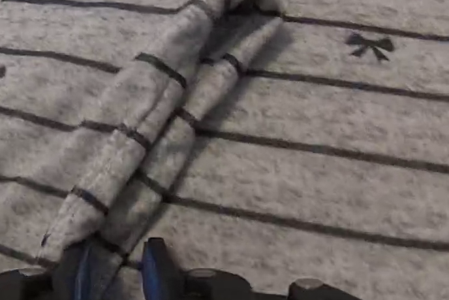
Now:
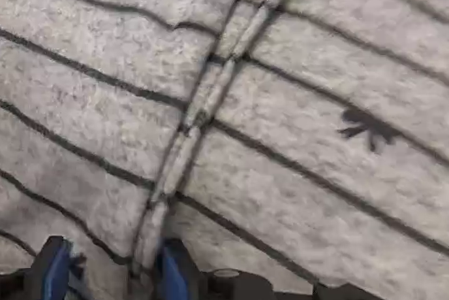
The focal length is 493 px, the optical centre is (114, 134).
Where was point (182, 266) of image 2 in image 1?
on the gripper
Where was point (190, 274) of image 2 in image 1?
on the gripper
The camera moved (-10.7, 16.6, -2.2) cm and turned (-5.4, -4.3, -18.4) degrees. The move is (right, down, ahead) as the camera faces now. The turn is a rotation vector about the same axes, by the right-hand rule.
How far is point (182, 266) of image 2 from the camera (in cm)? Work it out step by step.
Match in image 1: it moves with the camera, so can't triangulate
Depth ≈ 11.0 cm
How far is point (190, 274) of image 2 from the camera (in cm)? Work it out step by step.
Match in image 1: it moves with the camera, so can't triangulate
Depth ≈ 10.5 cm
